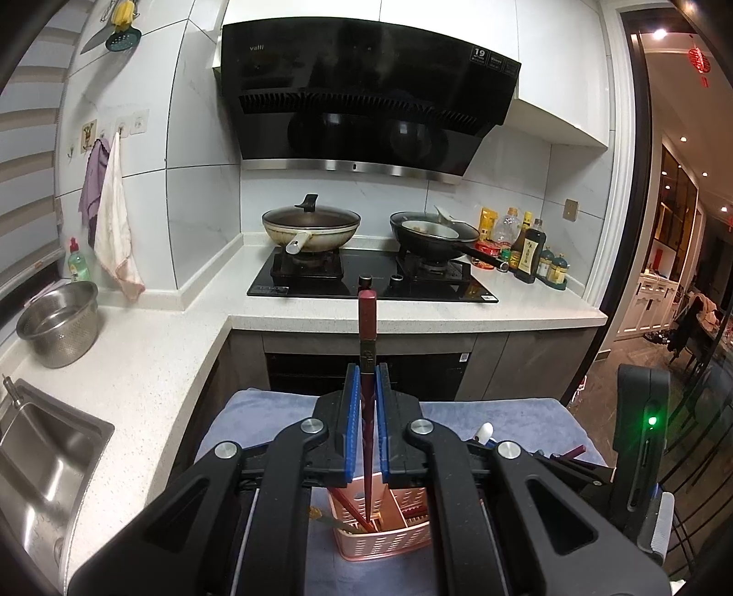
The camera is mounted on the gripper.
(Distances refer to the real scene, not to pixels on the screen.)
d(pixel (365,381), pixel (232,118))	103.7 cm
d(the stove at (338,284), pixel (400,240))	27.1 cm
depth of pixel (312,241)	79.0 cm
